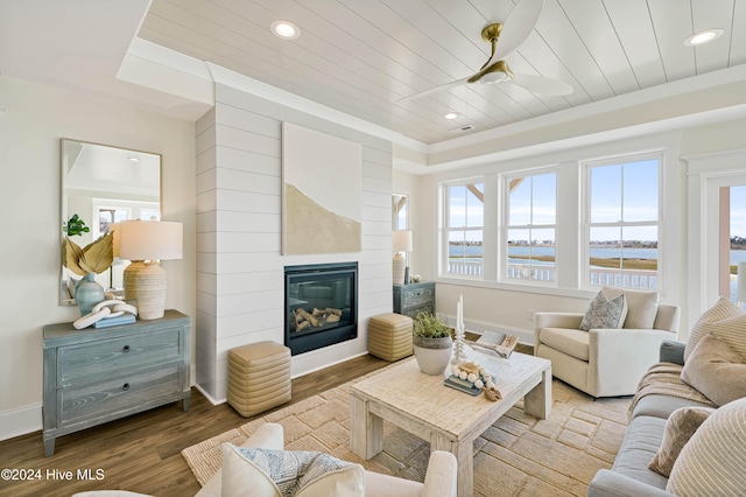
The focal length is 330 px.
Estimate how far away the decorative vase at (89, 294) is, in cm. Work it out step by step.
Opposite edges: (75, 302), (101, 285)
Real span ≈ 22.1 cm
Span in the image = √((101 − 75)² + (302 − 285)²) = 31 px
Distance = focal length × real span ÷ span in the image = 330 × 22.1 ÷ 31 = 235.3 cm
